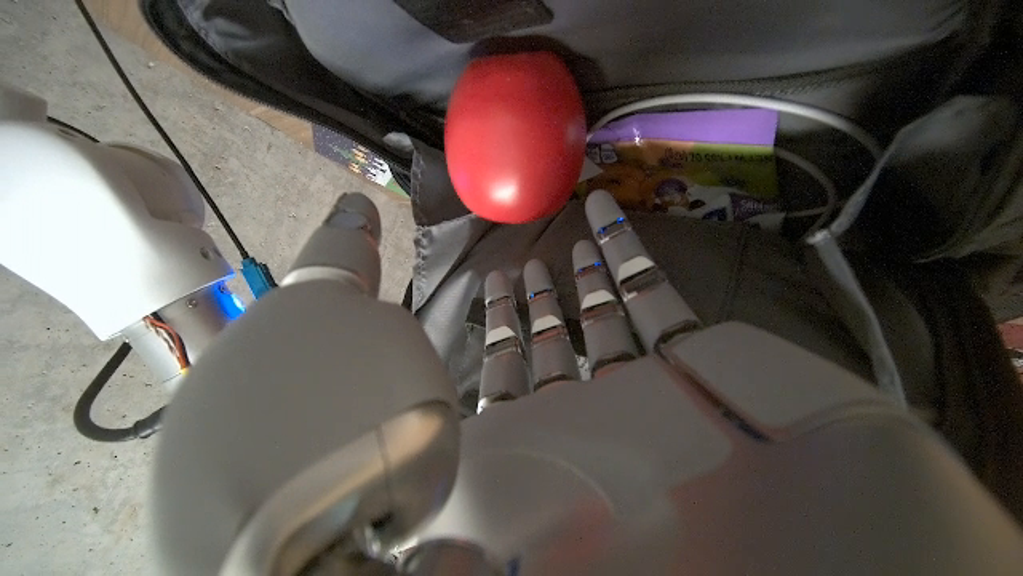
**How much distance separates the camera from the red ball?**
About 16.0 centimeters

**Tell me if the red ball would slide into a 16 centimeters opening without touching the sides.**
Yes

